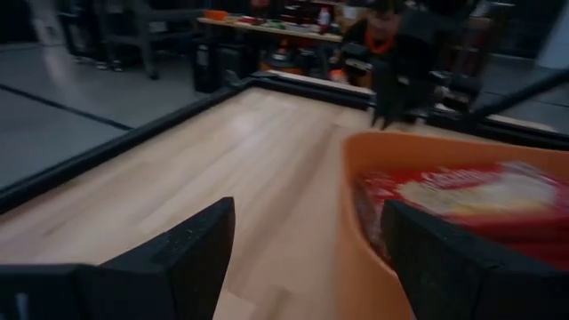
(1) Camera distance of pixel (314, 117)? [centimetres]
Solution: Approx. 62.0 centimetres.
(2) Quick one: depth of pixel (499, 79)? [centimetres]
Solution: Approx. 350.2 centimetres.
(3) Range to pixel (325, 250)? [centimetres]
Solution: Approx. 31.0 centimetres.
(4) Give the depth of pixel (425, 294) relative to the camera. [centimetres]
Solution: Approx. 7.9 centimetres.
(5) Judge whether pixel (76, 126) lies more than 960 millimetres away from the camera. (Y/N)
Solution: Y.
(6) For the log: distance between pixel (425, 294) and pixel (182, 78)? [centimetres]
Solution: Approx. 396.0 centimetres.
